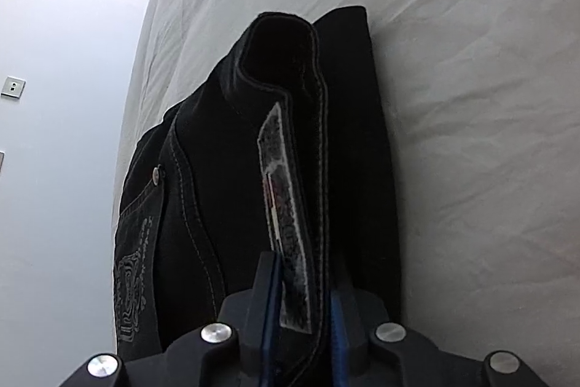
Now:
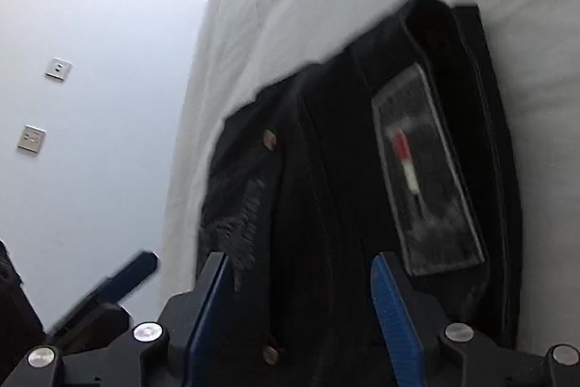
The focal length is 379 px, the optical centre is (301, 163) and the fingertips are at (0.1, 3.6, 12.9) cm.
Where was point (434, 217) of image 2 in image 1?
[288, 271]
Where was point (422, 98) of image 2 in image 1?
[274, 139]
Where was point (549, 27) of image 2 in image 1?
[448, 26]
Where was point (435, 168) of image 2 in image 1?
[287, 217]
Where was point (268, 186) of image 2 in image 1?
[154, 226]
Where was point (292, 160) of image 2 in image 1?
[171, 199]
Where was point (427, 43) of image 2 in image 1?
[291, 69]
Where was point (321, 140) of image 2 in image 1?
[199, 179]
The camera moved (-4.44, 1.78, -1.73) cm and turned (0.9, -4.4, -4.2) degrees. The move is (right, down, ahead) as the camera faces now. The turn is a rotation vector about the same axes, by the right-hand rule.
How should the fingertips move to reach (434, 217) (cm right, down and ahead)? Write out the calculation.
Same point in image 1: (288, 271)
Lens distortion: small
With the camera's turn undone = (288, 271) rotated by (-0.9, 4.4, 4.2) degrees = (309, 277)
Shift in x = 309 - 434 = -125 px
Pixels from centre = 309 - 301 = 8 px
Depth = (focal length · move right - pixels from centre · move ahead) / shift = (379 · (-4.44) - 8 · (-1.73)) / (-125) = (-1682.76 - (-13.84)) / (-125) = -1668.92 / (-125) = 13.4 cm
Right of the camera ≈ 5.0 cm
Down from the camera ≈ 2.0 cm
From the fingertips = (right, down, depth) - fingertips = (5.0, 2.0, 13.4) - (0.1, 3.6, 12.9) = (4.9, -1.6, 0.5) cm
Between the fingers? maybe
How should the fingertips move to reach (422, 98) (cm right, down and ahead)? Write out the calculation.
Same point in image 1: (274, 139)
Lens distortion: small
With the camera's turn undone = (274, 139) rotated by (-0.9, 4.4, 4.2) degrees = (305, 144)
Shift in x = 305 - 422 = -117 px
Pixels from centre = 305 - 301 = 4 px
Depth = (focal length · move right - pixels from centre · move ahead) / shift = (379 · (-4.44) - 4 · (-1.73)) / (-117) = (-1682.76 - (-6.92)) / (-117) = -1675.84 / (-117) = 14.3 cm
Right of the camera ≈ 4.8 cm
Down from the camera ≈ -2.6 cm
From the fingertips = (right, down, depth) - fingertips = (4.8, -2.6, 14.3) - (0.1, 3.6, 12.9) = (4.7, -6.2, 1.4) cm
Between the fingers? no
